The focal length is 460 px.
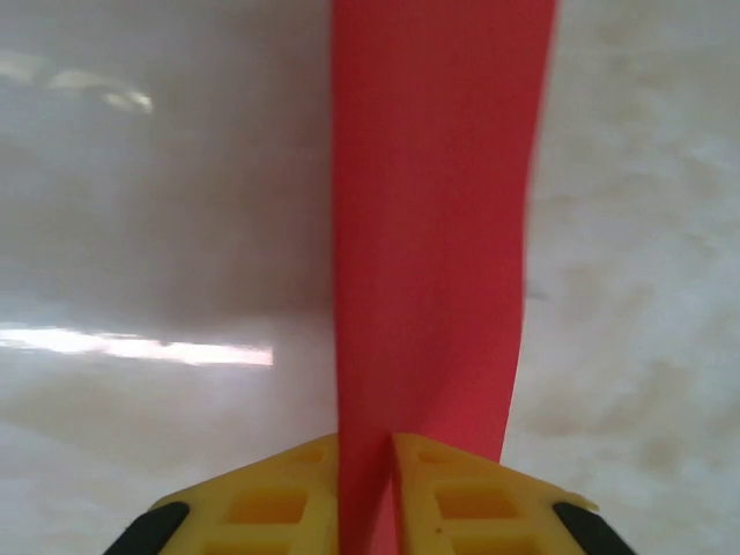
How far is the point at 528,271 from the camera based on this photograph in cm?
13.9

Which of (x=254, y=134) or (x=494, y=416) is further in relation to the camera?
(x=494, y=416)

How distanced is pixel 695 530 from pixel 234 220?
268mm

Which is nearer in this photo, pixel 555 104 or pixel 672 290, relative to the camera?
pixel 555 104

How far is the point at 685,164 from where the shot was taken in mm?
141

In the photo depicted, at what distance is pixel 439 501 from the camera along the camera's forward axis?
2.59 inches

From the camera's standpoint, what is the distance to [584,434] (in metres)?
0.174

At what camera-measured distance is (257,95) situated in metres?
0.100

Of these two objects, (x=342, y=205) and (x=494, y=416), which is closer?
(x=342, y=205)

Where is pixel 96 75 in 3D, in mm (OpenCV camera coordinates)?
(-55, -42, 90)

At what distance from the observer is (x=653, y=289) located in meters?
0.157

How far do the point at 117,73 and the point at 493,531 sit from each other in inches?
4.15

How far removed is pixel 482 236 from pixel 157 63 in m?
0.091

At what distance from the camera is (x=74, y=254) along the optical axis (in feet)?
0.332

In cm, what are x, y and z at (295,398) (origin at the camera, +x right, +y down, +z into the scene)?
(-2.2, 3.3, 13.1)

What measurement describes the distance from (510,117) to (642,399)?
0.127 meters

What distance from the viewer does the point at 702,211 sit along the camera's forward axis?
151 millimetres

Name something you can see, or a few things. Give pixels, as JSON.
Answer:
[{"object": "tall red band", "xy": [434, 232]}]
